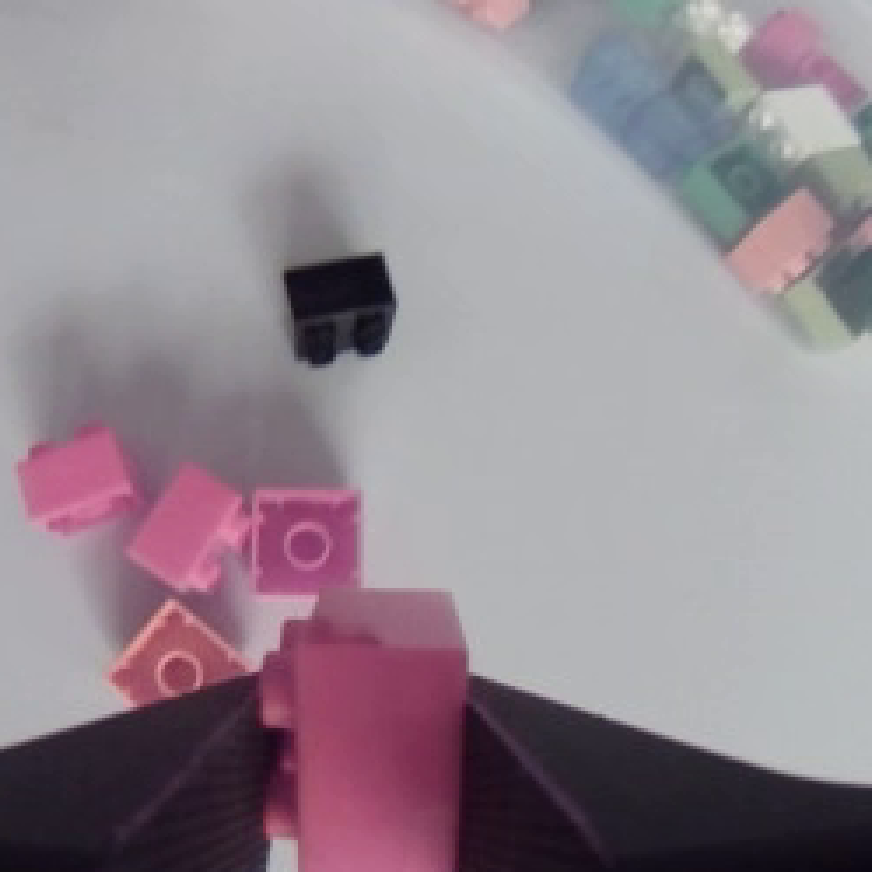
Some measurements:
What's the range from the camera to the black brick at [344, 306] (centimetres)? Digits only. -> 23
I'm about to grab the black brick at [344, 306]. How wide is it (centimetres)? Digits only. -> 3
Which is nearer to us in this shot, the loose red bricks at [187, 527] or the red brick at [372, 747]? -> red brick
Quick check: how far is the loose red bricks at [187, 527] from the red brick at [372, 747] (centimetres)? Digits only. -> 14
